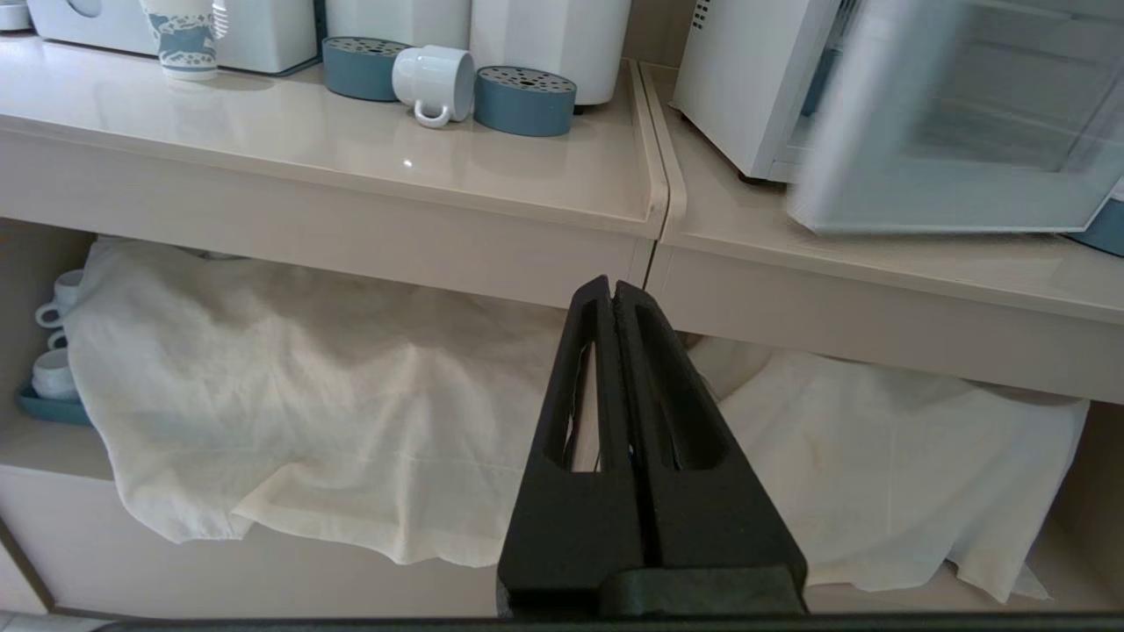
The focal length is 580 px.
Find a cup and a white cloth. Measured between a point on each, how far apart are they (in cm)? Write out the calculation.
Cup: at (435, 71), depth ≈ 60.4 cm
White cloth: at (313, 398), depth ≈ 75.6 cm
Gap across the image ≈ 41.3 cm
Depth gap = 75.6 - 60.4 = 15.2 cm
Distance = sqrt(gap across the image^2 + depth gap^2) = sqrt(41.3^2 + 15.2^2) = 44.0 cm
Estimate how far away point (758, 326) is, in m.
0.55
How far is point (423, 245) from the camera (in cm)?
52.2
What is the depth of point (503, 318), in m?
0.81
